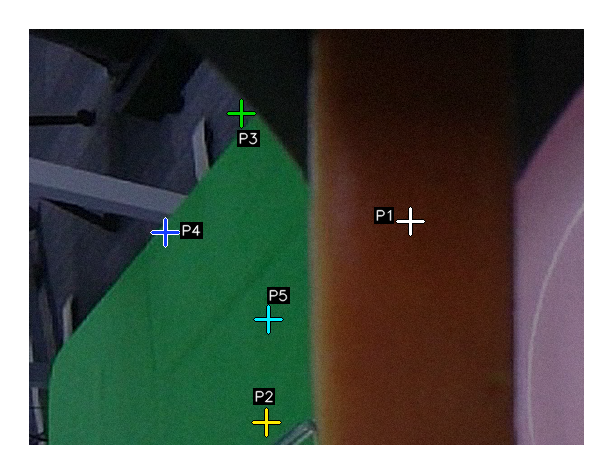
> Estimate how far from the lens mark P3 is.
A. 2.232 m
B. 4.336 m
A
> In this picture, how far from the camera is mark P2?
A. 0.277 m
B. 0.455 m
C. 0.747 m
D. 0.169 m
B
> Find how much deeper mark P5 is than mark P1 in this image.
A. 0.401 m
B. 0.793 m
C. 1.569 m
A
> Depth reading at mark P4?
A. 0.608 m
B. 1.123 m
A
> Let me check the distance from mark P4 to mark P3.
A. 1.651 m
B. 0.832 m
A
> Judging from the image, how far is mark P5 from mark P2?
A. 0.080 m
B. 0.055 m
B
